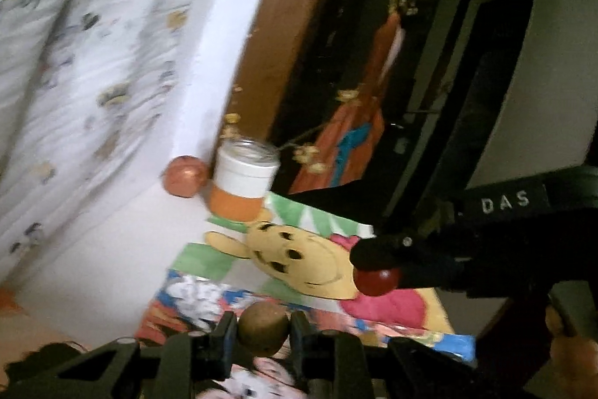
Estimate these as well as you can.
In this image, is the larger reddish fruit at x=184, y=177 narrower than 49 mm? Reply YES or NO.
NO
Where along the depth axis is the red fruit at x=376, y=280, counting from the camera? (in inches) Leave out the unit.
7.0
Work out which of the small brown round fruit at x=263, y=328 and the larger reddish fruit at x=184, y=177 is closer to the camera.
small brown round fruit
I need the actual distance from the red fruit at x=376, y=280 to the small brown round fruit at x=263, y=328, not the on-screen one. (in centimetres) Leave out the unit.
8.1
